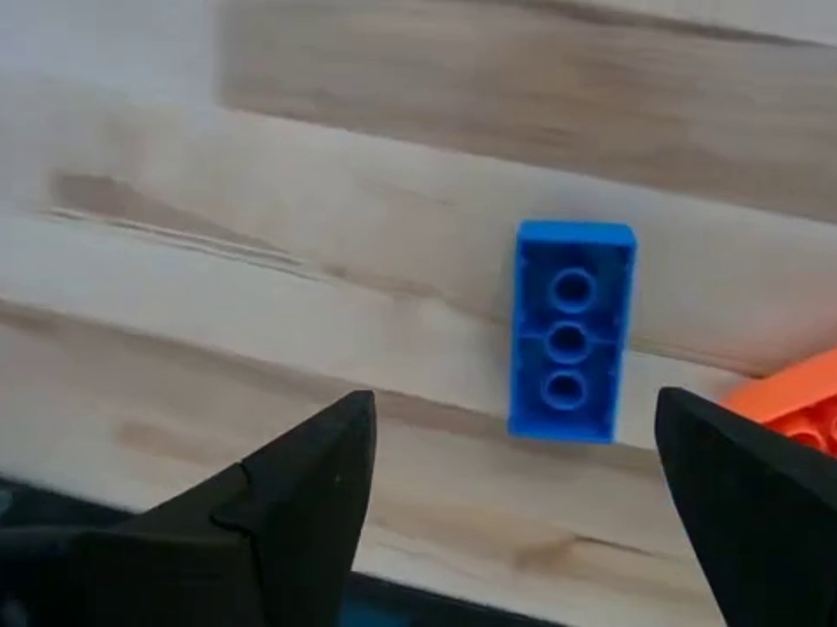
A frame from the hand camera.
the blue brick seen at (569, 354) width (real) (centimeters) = 3.2
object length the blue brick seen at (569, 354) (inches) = 2.6
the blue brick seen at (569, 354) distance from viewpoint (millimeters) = 165
